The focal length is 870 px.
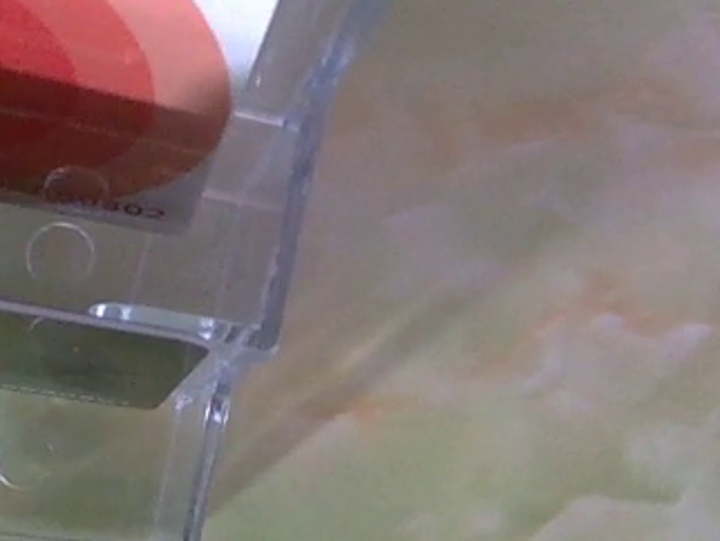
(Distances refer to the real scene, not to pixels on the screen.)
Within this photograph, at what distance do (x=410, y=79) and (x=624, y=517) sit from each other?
0.075m

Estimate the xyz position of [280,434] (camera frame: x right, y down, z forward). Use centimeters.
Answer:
(-1.1, 2.2, 12.2)

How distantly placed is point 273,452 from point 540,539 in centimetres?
4.3

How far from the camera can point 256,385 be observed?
0.399ft

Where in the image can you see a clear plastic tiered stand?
[155,434]

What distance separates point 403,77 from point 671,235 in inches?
2.04

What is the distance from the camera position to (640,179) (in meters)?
0.140

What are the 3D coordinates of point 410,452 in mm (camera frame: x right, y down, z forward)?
(7, 26, 127)

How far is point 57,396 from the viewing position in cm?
11.5

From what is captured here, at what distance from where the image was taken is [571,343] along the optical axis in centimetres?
13.5

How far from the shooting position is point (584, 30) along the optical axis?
0.139m

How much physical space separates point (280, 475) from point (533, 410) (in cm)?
3.9

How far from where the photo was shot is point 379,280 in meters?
0.127

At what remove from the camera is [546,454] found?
13.3 centimetres

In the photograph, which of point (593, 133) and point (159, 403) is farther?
point (593, 133)

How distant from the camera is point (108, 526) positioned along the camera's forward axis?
11.6cm
